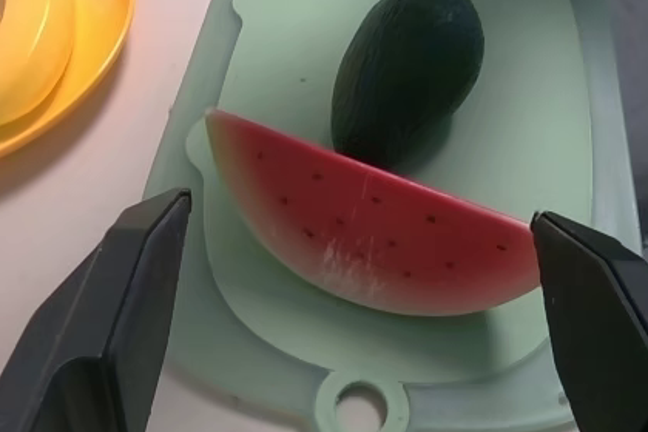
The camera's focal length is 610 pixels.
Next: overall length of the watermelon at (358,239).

11.0 centimeters

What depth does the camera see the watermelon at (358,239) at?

21.1 centimeters

